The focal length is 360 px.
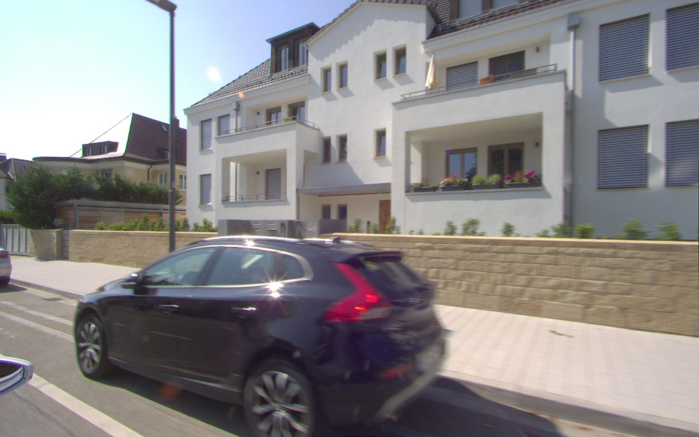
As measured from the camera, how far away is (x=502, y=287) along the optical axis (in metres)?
6.24

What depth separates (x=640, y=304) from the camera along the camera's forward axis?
17.1 ft

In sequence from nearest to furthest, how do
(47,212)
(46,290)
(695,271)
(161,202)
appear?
(695,271)
(46,290)
(47,212)
(161,202)

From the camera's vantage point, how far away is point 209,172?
1991cm

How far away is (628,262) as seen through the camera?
5307 millimetres

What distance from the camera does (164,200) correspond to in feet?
75.9

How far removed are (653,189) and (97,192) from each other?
80.5 feet

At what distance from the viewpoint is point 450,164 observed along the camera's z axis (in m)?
13.5

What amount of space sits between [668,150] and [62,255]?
23122 mm

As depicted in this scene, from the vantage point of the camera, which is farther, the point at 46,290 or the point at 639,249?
the point at 46,290

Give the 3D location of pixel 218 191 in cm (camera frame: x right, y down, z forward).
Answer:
(-629, -156, 1716)

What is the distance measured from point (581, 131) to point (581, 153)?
62cm

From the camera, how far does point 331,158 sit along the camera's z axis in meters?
15.4

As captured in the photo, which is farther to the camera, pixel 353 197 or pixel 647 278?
pixel 353 197

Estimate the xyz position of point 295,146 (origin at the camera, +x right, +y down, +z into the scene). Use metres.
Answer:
(-2.21, -3.08, 14.60)

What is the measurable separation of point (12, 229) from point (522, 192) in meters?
26.4

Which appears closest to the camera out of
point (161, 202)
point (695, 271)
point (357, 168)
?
point (695, 271)

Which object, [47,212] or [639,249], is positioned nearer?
[639,249]

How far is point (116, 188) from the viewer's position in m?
20.5

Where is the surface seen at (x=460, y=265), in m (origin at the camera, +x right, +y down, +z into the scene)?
(2.05, 0.72, 6.63)

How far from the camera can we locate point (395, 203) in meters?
12.2

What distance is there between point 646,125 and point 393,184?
7245 mm

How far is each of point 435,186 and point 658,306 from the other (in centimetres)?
695
